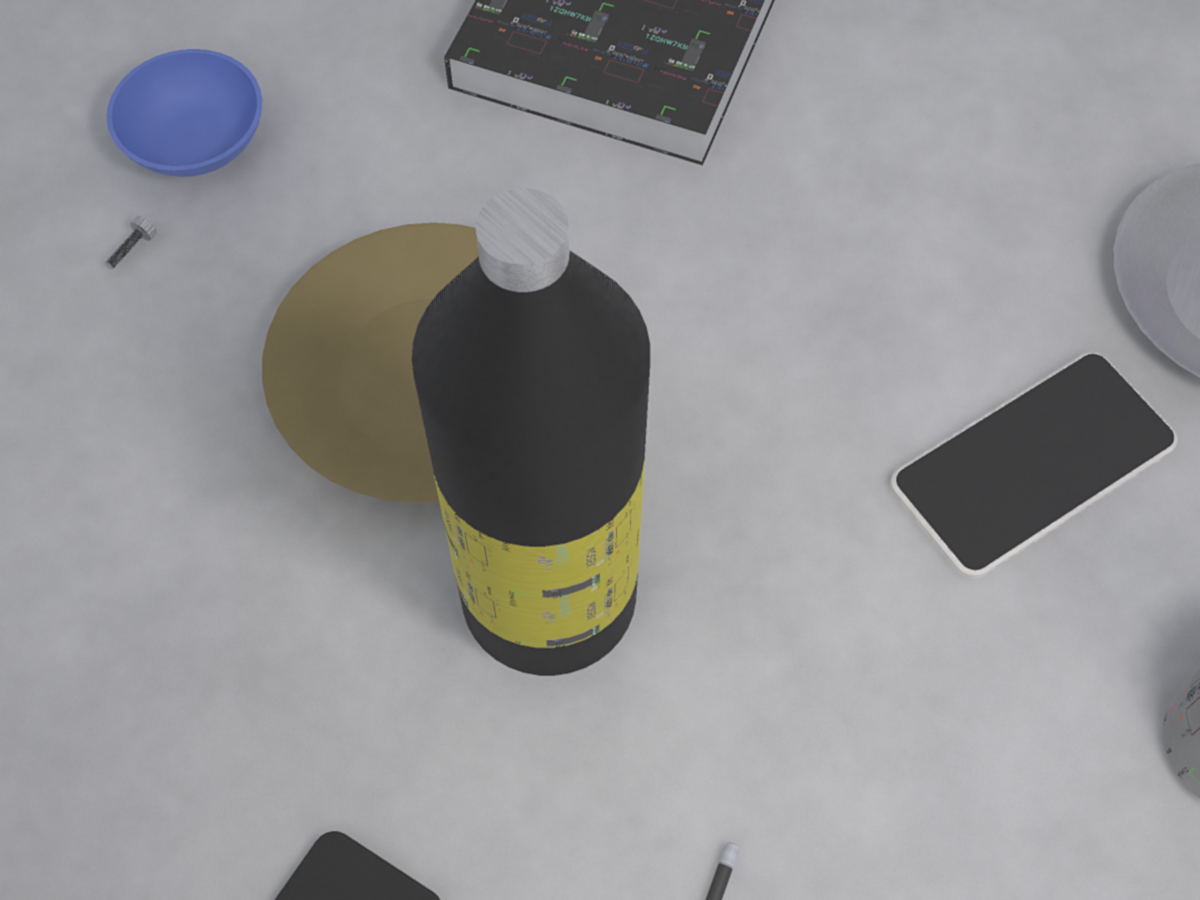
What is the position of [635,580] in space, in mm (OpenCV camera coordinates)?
(17, 62, 727)

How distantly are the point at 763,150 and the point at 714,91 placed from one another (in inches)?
1.81

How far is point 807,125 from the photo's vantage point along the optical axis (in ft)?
2.986

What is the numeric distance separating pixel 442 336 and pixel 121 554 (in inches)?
12.55

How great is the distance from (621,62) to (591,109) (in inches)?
1.29

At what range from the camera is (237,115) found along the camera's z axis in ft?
2.968

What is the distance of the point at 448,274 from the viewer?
84.9cm

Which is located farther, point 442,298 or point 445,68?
point 445,68

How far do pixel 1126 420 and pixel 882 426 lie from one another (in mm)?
127

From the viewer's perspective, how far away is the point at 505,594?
0.667 metres

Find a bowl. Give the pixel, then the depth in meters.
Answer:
(185,112), 0.909 meters

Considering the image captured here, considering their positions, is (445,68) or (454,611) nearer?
(454,611)

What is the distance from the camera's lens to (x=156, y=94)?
2.967 feet

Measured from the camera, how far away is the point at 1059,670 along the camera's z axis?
75.4 centimetres

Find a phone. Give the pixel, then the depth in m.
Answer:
(1032, 464), 0.797 m

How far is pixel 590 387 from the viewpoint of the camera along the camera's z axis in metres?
0.538

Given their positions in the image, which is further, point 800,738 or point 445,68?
point 445,68

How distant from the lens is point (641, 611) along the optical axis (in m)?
0.768

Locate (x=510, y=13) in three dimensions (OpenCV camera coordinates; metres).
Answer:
(-0.053, -0.258, 0.912)
